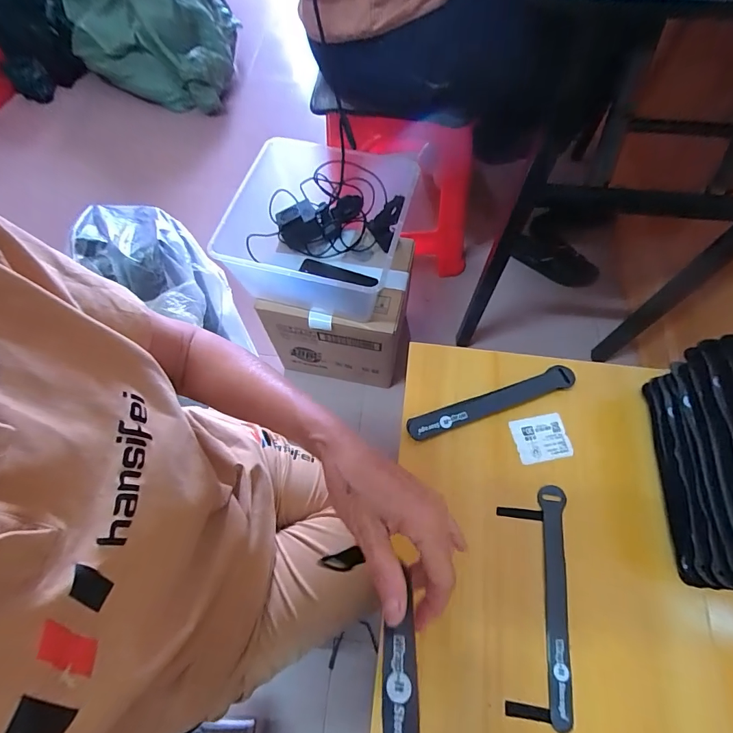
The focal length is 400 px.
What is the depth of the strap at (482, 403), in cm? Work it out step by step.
Edge pixels: (407, 433), (573, 373)
True span ≈ 20.0 cm
Apparent span = sqrt((573 - 407)^2 + (433 - 373)^2) = 177 px
Depth = focal length * true span / apparent span = 400 * 20.0 / 177 = 45.2 cm
